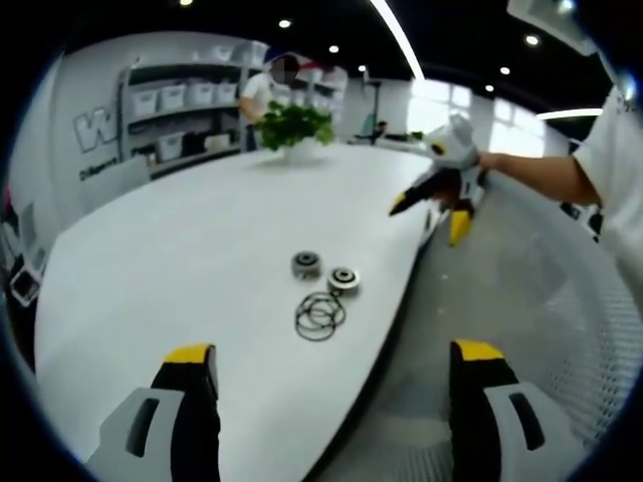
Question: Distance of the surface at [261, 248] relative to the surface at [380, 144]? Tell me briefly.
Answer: ~3.370 m

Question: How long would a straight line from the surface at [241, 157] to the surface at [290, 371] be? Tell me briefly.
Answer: Around 1.277 m, point to point.

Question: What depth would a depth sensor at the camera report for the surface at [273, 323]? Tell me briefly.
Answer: Around 0.222 m.

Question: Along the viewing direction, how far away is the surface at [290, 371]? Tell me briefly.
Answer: Estimated at 0.176 m.

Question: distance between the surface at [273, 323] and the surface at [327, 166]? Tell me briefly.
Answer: Around 0.823 m, point to point.

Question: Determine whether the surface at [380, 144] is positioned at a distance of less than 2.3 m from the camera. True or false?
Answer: false

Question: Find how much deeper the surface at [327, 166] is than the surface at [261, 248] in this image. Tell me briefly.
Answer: 0.570 m more distance.

